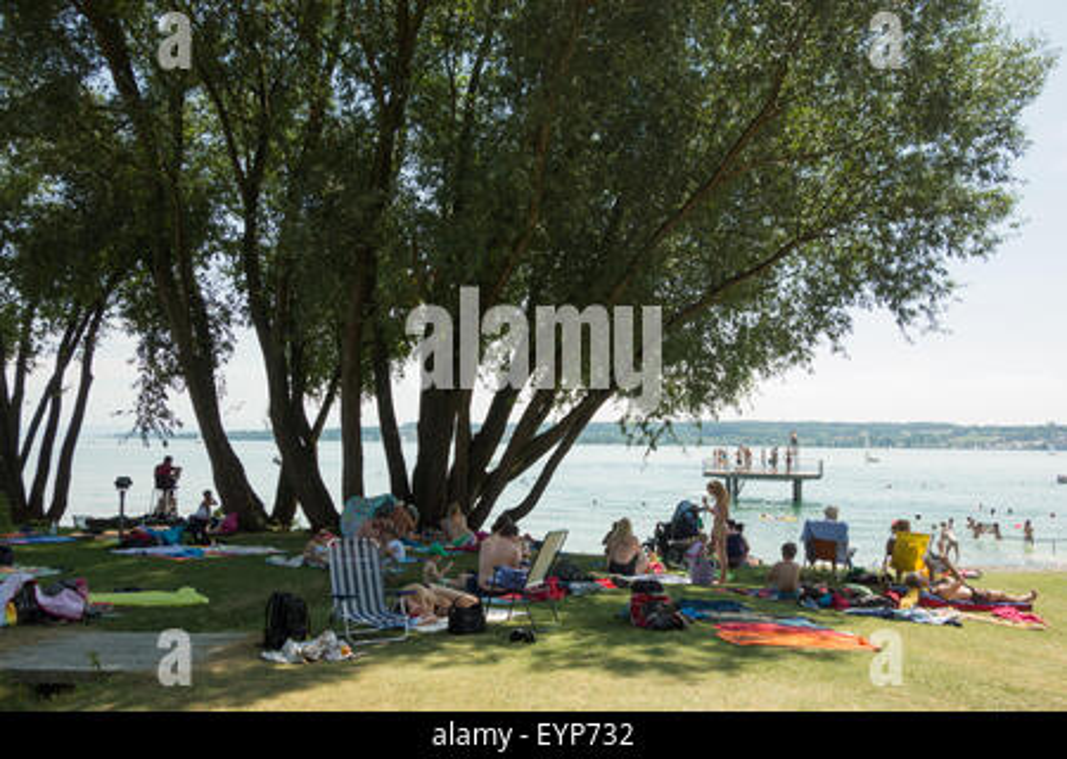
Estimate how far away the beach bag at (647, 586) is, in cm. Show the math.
Edge pixels: (631, 585), (664, 588)
Real size ≈ 37.1 cm
Size in pixels = √((664 - 631)² + (588 - 585)²) = 33 px
Focal length ≈ 970 px
Distance = focal length · real size / size in pixels = 970 · 37.1 / 33 = 1090.5 cm
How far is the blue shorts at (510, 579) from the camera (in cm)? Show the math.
Edge pixels: (492, 579), (527, 579)
Real size ≈ 36.3 cm
Size in pixels = 527 - 492 = 35 px
Distance = focal length · real size / size in pixels = 970 · 36.3 / 35 = 1006.0 cm
